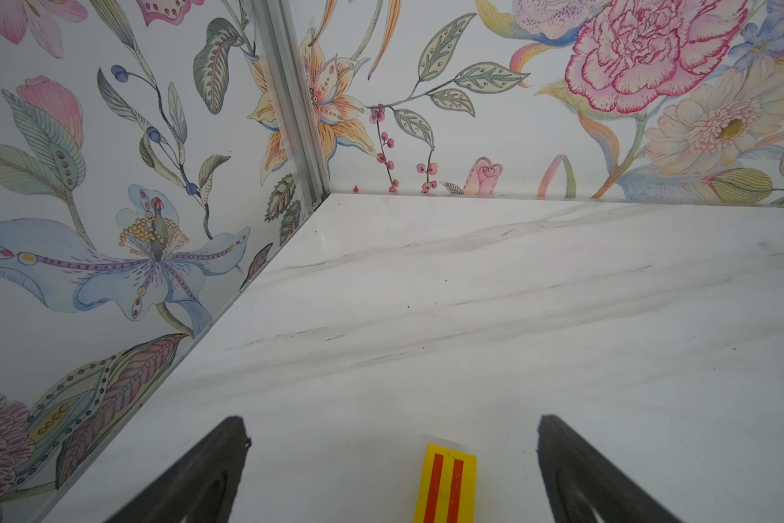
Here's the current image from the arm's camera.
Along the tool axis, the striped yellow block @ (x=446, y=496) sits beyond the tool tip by 2.8 cm.
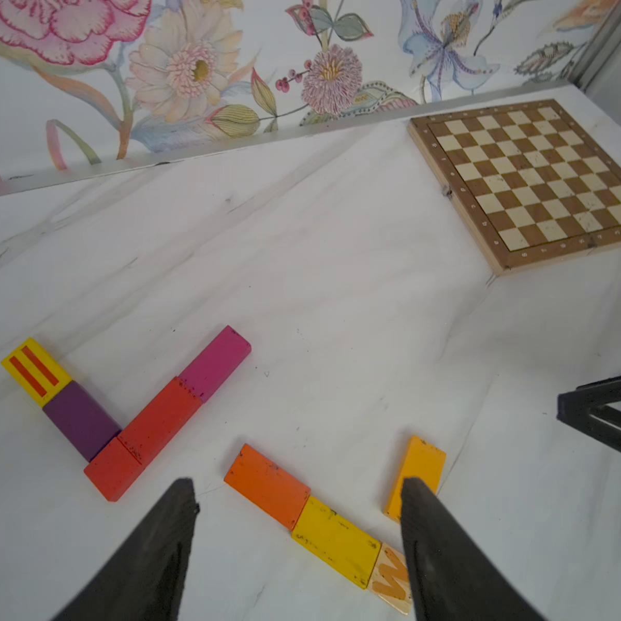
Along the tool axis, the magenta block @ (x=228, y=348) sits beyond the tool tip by 19.3 cm.
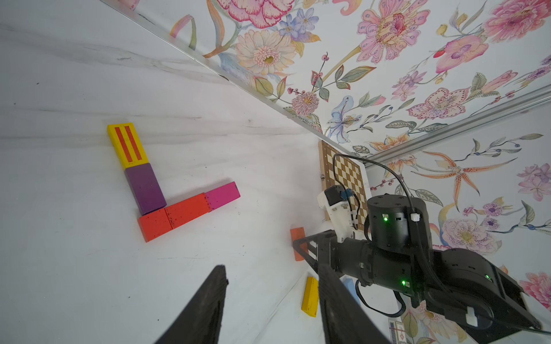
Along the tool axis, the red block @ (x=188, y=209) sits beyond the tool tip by 15.9 cm.
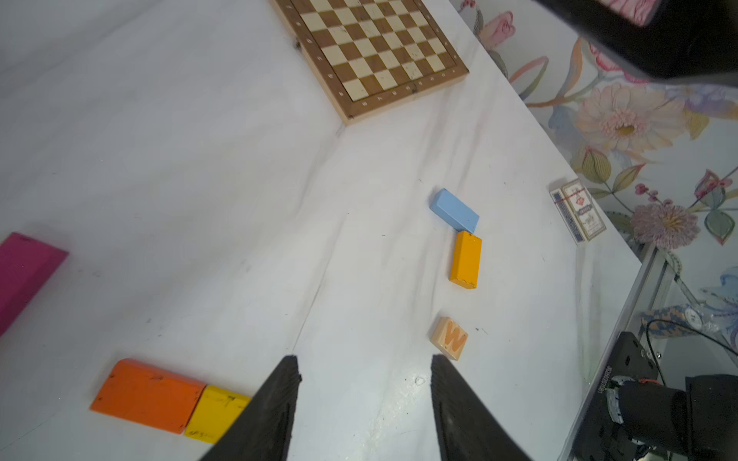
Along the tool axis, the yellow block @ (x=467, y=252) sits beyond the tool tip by 20.3 cm.
